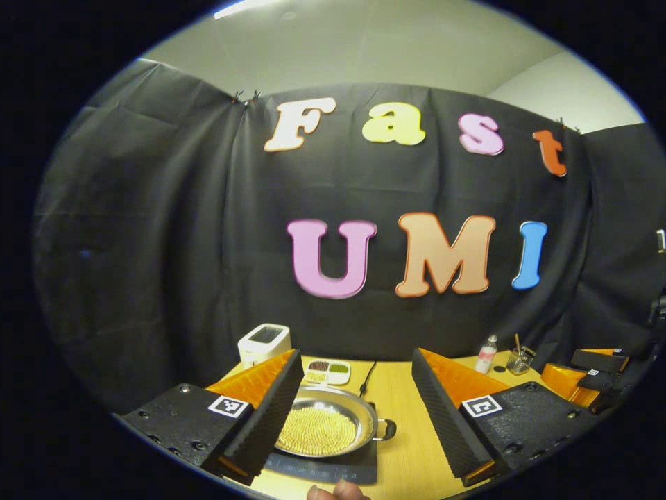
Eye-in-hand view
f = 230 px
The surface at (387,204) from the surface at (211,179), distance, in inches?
27.0 in
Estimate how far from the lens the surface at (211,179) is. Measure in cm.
75.3 cm
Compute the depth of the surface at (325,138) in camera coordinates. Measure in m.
0.724 m
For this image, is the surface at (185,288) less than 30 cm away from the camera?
No
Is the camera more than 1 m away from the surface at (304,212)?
No
